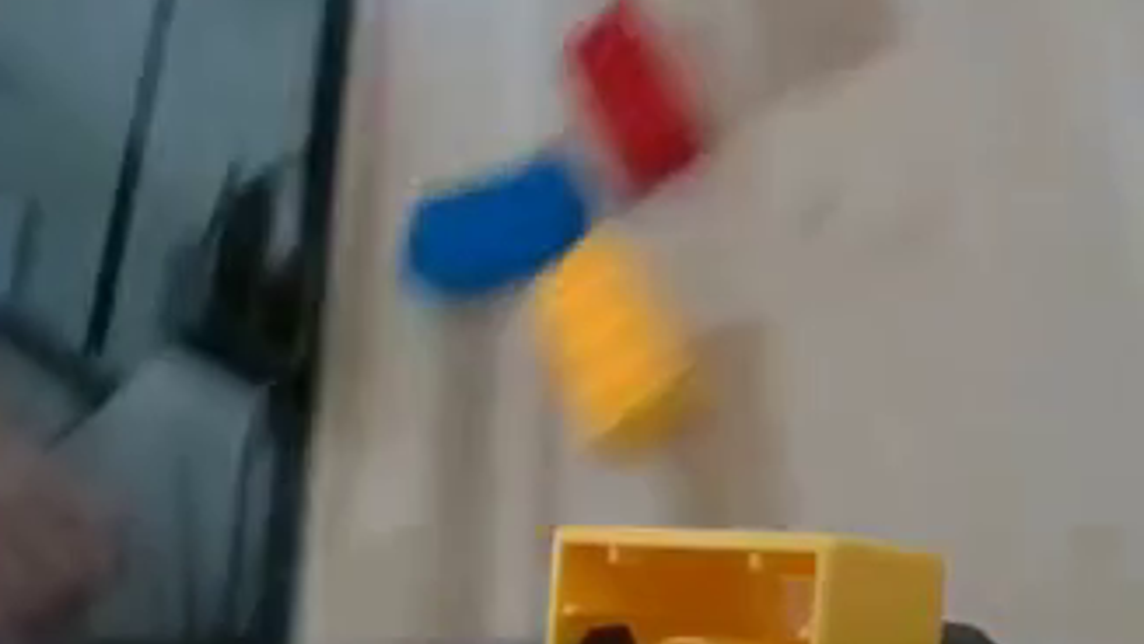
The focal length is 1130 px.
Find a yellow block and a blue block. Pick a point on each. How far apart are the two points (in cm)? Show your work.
Yellow block: pixel (606, 330), depth: about 32.2 cm
Blue block: pixel (498, 225), depth: about 36.7 cm
Difference across the image: about 5.5 cm
Depth difference = 36.7 - 32.2 = 4.5 cm
Total distance = sqrt(difference across the image^2 + depth difference^2) = sqrt(5.5^2 + 4.5^2) = 7.1 cm
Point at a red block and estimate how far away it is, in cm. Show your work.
Pixel: (645, 127)
Opposite edges: (587, 121), (678, 68)
Size in pixels = sqrt((678 - 587)^2 + (121 - 68)^2) = 105 px
Actual size: about 3.3 cm
Distance from the camera = focal length * actual size / size in pixels = 1130 * 3.3 / 105 = 35.5 cm
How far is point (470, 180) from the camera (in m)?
0.387
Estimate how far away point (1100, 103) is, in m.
0.288
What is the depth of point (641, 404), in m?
0.312
